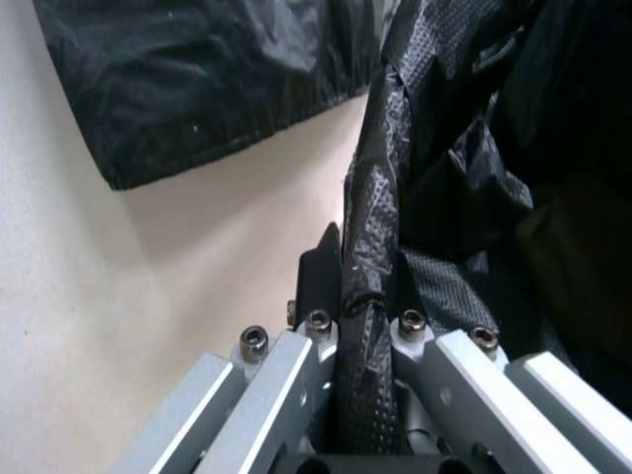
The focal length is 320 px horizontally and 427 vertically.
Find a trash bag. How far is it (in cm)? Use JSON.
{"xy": [174, 84], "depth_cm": 17.4}
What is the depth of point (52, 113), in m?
0.205
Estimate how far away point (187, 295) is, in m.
0.323
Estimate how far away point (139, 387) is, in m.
0.321
